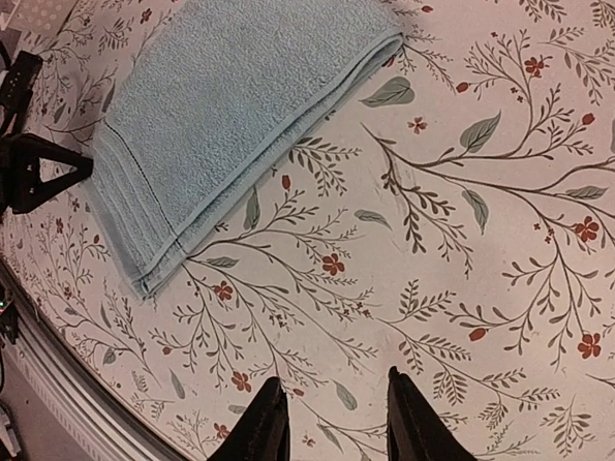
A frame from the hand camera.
### how far is the blue towel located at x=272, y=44 in front of gripper along the direction its pointing
Report lengths in cm. Just the number.
19.8

### Is the blue towel positioned to the left or right of the gripper in this frame?
left

### In the wrist-mounted camera's frame, is an up or a down shift needed to point at the blue towel?
up

